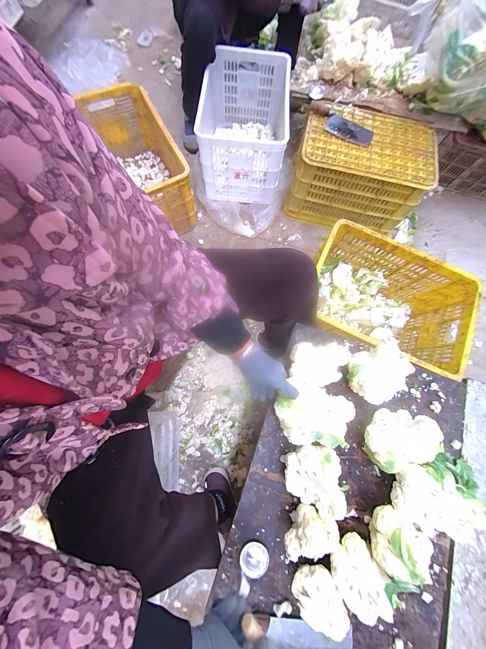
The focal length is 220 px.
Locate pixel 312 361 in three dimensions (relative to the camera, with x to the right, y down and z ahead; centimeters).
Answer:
(18.2, 9.7, 56.9)

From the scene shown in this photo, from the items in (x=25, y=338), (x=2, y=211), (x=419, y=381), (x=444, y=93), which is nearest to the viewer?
(x=2, y=211)

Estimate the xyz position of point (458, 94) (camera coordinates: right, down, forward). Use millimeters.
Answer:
(773, -824, 778)

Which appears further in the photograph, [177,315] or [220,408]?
[220,408]

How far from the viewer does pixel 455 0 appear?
2.475 ft

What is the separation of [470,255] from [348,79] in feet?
3.357

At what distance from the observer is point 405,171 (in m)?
0.829

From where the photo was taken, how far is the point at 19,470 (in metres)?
0.206

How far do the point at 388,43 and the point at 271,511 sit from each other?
1.755 metres

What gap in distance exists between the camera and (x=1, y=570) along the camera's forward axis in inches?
8.14

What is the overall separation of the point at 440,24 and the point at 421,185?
0.626 m

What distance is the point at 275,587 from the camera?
49.8 cm

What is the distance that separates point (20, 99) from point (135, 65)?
6.310 ft

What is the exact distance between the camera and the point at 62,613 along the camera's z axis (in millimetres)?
228

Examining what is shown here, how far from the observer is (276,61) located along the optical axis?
3.133ft

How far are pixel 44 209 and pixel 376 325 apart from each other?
3.489 ft

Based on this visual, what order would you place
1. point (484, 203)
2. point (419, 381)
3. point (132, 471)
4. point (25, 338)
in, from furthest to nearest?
point (484, 203), point (419, 381), point (132, 471), point (25, 338)

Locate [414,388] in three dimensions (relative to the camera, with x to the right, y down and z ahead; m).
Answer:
(0.486, 0.180, 0.614)

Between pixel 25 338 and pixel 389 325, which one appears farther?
pixel 389 325

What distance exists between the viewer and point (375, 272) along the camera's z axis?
851 millimetres

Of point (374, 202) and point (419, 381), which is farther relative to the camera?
point (374, 202)

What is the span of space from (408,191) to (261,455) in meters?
1.076

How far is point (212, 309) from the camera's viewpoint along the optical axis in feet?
1.212
